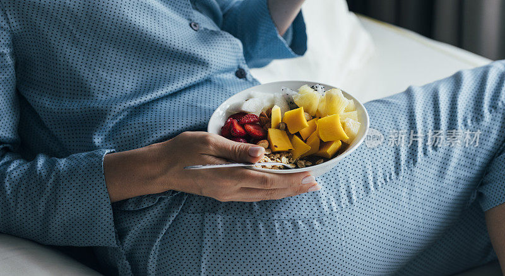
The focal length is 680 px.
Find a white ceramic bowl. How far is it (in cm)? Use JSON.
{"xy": [294, 86], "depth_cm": 76.6}
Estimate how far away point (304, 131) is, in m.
0.679
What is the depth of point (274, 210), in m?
0.705
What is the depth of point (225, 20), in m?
0.944
